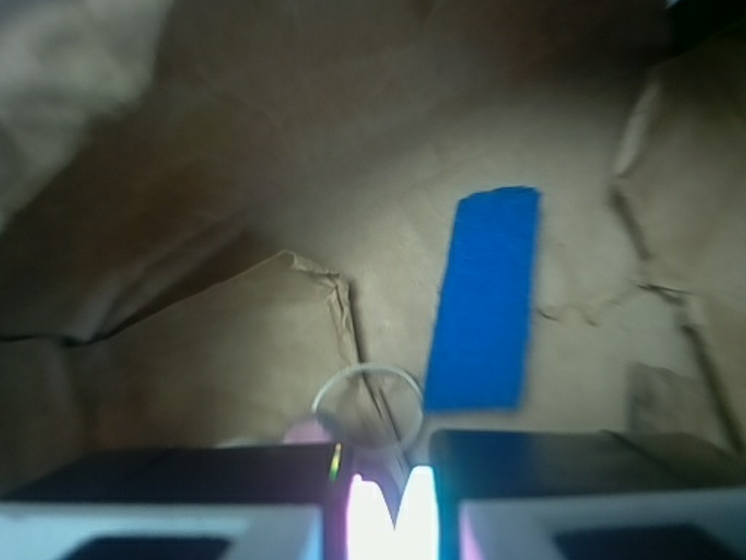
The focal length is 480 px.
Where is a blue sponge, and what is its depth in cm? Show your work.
Position in the image: (484, 299)
Edges: (470, 409), (500, 189)
Size in the image = sqrt((500 - 470)^2 + (409 - 189)^2) = 222 px
Actual size ≈ 7.5 cm
Depth = focal length * actual size / size in the image = 480 * 7.5 / 222 = 16.2 cm
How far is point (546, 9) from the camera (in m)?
0.140
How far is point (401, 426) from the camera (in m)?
0.163
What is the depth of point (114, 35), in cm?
7.5
